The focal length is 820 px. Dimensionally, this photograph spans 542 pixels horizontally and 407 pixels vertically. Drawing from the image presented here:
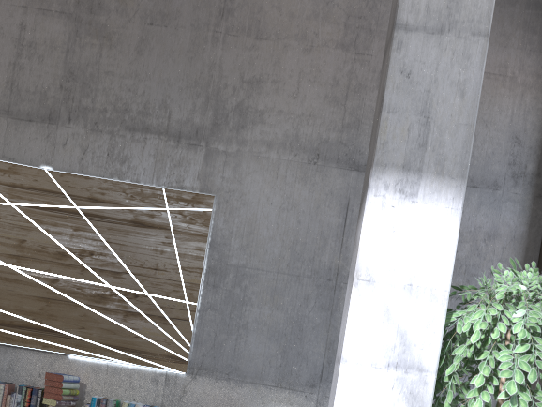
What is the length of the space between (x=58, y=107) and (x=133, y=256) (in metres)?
1.44

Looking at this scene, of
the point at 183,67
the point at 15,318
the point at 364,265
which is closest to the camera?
the point at 364,265

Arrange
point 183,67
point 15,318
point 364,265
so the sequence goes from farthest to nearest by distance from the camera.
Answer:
point 183,67
point 15,318
point 364,265

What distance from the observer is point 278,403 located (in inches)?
264

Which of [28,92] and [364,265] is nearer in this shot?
[364,265]

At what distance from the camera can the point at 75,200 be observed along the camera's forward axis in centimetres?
704

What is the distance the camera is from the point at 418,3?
370 centimetres

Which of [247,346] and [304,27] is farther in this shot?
[304,27]

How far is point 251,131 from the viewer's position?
23.4ft

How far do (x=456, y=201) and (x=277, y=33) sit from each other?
13.4 feet

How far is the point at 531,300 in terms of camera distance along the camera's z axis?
11.5 feet

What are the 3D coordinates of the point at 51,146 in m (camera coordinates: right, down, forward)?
(-1.87, -0.47, 7.16)

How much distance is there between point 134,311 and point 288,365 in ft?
4.49

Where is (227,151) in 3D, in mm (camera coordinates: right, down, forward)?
(-369, -427, 7111)

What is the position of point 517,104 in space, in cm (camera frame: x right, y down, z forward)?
(205, -80, 711)

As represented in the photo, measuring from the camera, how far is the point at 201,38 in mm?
7298

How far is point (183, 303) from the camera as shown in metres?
6.86

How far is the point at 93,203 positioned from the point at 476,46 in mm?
4182

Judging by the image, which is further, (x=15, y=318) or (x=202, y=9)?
(x=202, y=9)

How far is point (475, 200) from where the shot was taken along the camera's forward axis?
6.97 meters

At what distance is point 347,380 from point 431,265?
600mm

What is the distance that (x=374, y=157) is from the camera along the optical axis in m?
3.58

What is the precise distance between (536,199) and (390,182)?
381cm
